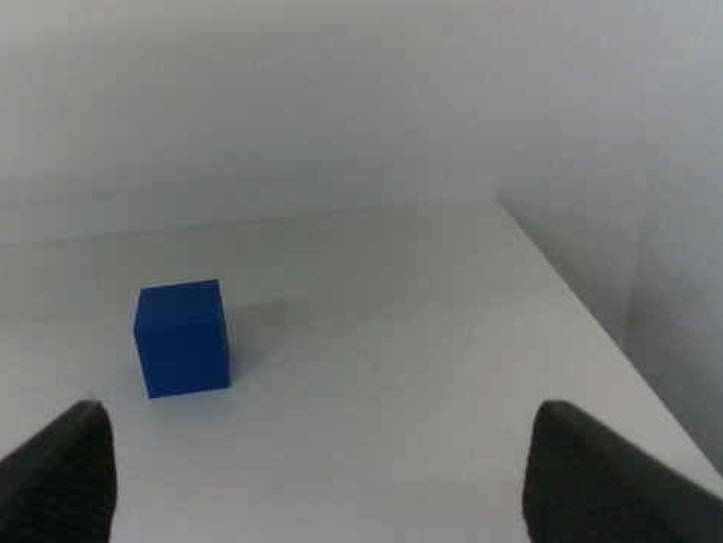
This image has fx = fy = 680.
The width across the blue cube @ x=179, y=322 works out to 5.0 centimeters.
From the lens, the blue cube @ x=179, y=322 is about 39.4 centimeters away.
